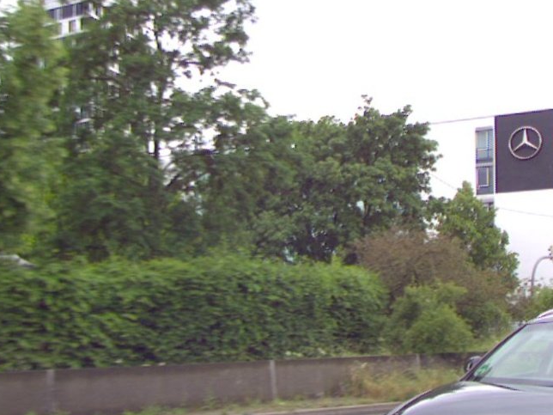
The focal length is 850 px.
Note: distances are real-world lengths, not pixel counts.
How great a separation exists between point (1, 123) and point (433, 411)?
10.4m

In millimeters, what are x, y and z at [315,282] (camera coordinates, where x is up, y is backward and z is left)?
(-1740, -20533, -918)

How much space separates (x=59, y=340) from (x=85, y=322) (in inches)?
21.5

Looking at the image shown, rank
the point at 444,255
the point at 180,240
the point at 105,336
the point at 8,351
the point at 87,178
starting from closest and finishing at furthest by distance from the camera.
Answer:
the point at 8,351 → the point at 105,336 → the point at 87,178 → the point at 180,240 → the point at 444,255

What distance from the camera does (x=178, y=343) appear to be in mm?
15970

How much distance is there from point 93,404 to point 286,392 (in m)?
4.52

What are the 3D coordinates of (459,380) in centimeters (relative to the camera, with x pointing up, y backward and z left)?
(-109, -559, -120)

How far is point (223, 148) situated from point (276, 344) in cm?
434

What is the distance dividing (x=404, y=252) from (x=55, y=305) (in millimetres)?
12216

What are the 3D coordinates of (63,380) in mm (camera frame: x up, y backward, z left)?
(-2636, -13204, 3397)

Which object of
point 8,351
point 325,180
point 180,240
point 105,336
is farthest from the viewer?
point 325,180

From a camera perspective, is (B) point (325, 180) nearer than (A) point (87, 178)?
No

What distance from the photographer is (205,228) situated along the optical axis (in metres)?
22.5

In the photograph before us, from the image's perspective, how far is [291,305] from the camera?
764 inches

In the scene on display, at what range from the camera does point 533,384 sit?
5.09 meters

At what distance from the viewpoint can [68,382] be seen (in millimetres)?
13251

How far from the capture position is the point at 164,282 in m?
15.9

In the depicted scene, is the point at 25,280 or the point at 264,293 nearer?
the point at 25,280

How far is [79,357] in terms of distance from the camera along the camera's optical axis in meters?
14.5

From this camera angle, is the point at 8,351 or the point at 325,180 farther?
the point at 325,180

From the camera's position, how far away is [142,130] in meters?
19.0

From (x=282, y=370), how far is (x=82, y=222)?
5795mm

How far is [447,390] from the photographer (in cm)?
544
